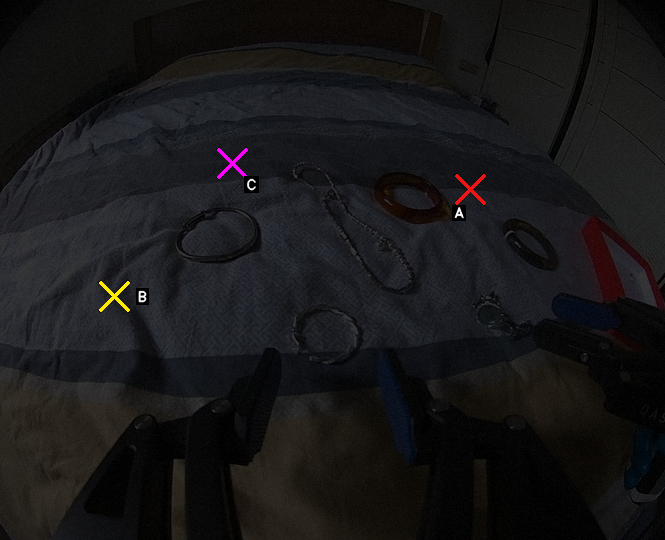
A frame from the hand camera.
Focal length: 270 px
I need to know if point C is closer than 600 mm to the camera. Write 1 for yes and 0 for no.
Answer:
1
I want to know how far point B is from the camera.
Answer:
149 mm
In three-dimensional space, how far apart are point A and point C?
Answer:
286 mm
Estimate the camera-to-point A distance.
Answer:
296 mm
